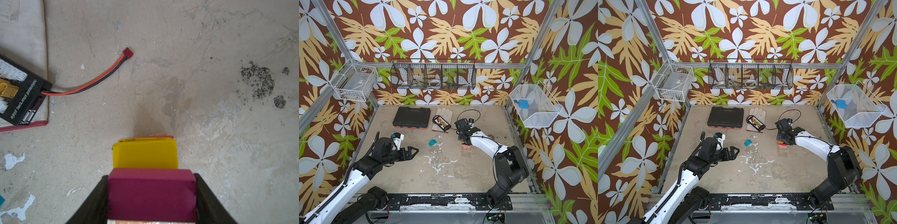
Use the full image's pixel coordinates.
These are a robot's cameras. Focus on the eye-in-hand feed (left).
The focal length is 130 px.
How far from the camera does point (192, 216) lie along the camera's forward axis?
0.263 feet

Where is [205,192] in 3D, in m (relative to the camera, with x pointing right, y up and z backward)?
(0.033, -0.045, -0.076)

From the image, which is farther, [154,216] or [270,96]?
[270,96]

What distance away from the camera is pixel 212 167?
0.598ft

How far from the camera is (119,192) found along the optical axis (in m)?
0.082

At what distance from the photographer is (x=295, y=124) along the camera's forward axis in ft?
0.622

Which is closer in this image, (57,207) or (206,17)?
(57,207)

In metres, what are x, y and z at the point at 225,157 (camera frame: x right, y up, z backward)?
(0.110, -0.061, -0.184)

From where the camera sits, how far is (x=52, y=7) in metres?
0.211

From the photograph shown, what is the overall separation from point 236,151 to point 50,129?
27.6 cm

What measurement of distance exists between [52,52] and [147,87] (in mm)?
161

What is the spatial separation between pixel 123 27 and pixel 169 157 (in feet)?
0.666

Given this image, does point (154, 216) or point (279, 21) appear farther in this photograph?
point (279, 21)

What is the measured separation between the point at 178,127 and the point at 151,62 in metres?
0.104

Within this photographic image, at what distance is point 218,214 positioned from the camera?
0.204 ft

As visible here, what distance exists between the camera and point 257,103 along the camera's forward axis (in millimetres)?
193

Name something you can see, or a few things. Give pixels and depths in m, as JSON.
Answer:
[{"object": "yellow rectangular block", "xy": [145, 154], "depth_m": 0.113}]

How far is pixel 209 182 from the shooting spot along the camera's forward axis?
180 millimetres
